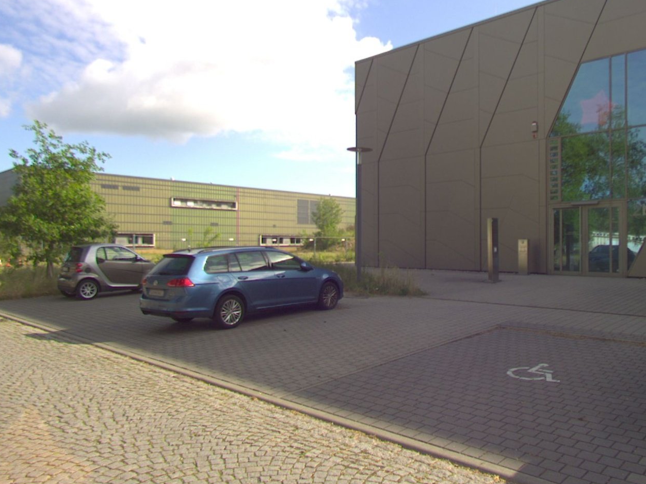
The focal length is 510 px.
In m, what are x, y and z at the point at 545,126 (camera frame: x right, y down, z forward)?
(8.14, -4.12, 17.98)

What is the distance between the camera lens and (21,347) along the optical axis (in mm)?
8552

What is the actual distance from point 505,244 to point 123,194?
63.1 meters

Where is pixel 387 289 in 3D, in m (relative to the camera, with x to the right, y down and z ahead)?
(1.81, 1.28, 14.14)

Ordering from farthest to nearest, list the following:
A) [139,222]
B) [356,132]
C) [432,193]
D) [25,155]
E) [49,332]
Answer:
[139,222]
[356,132]
[432,193]
[25,155]
[49,332]

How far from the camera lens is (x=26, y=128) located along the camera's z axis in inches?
731

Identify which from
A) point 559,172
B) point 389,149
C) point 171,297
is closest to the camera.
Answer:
point 171,297

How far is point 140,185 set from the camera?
242 ft

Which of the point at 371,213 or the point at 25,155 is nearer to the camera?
the point at 25,155

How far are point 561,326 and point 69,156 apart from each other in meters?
16.7

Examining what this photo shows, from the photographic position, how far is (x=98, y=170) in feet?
65.5

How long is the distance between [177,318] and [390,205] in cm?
1566

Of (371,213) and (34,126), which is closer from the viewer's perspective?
(34,126)

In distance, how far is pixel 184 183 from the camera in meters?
78.2

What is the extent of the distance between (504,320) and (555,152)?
10804 millimetres

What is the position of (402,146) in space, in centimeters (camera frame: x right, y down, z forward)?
(364, -423, 2300)

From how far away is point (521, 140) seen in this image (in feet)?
61.6

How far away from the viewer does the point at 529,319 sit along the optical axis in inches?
361

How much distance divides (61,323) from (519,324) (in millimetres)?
9307

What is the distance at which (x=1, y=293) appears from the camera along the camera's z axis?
641 inches

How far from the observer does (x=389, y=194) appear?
2362cm

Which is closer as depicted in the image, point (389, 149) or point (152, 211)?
point (389, 149)

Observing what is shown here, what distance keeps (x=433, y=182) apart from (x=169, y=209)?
60.9 meters
